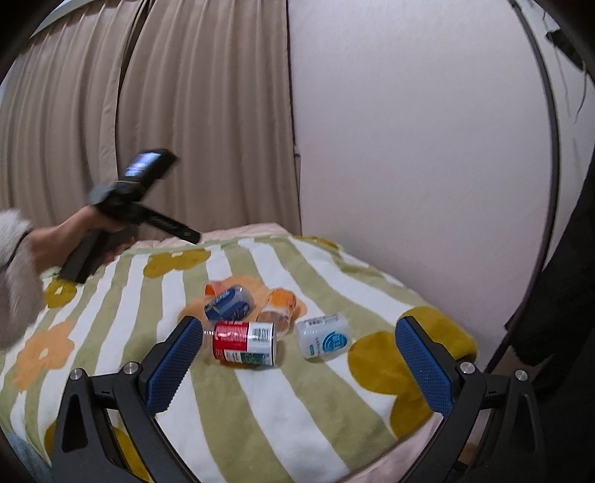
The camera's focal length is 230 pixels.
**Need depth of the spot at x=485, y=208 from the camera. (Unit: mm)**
392 millimetres

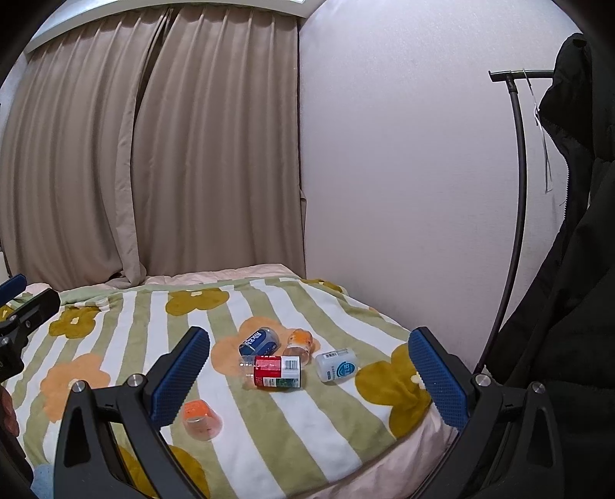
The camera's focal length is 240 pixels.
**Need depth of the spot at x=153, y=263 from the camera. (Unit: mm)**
1042 millimetres

